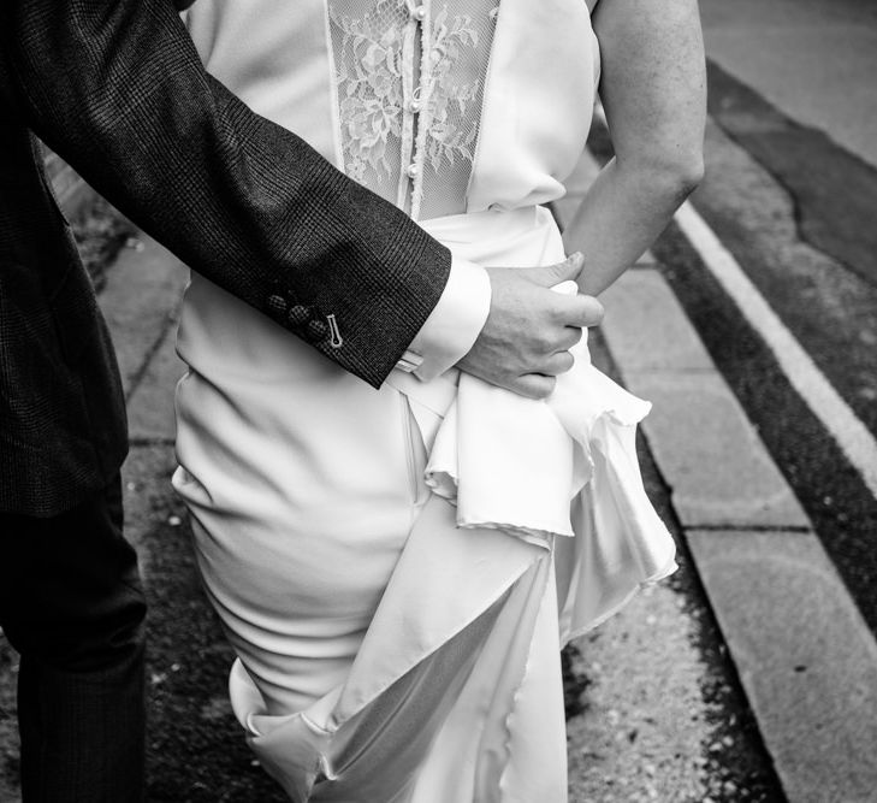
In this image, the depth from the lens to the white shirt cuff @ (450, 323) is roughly 1.24 m.
